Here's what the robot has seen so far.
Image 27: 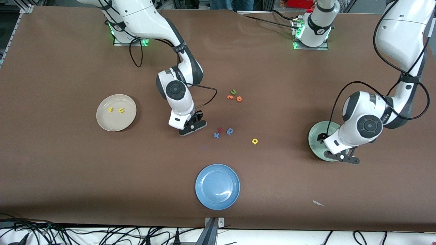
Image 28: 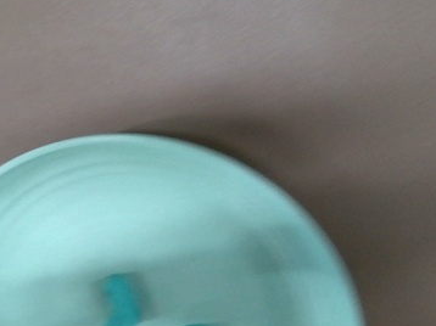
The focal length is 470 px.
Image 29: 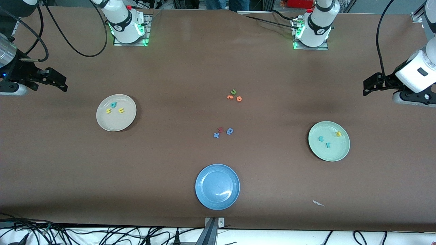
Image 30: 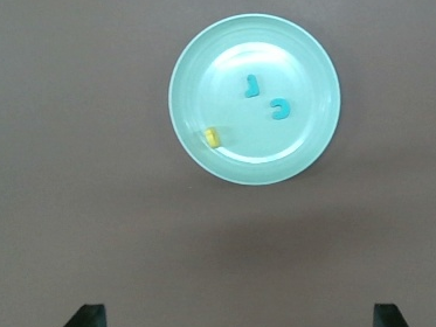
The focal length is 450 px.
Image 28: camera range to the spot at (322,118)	0.20 m.
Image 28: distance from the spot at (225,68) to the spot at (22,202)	0.10 m.
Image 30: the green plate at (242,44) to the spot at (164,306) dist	0.35 m.
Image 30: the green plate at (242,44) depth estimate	0.53 m.
